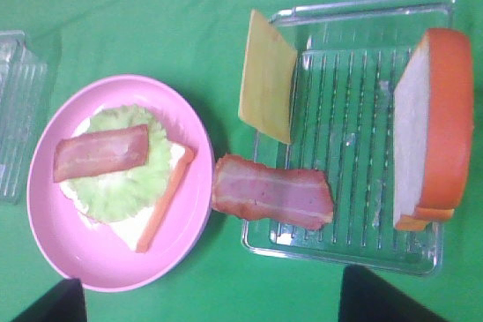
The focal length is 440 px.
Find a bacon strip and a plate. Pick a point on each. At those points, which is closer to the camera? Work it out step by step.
Bacon strip: pixel (250, 190), depth ≈ 32.9 cm
Plate: pixel (85, 252), depth ≈ 43.6 cm
Comparison: 32.9 < 43.6
Answer: bacon strip
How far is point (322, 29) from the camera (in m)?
0.386
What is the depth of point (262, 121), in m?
0.341
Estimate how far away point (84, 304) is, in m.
0.120
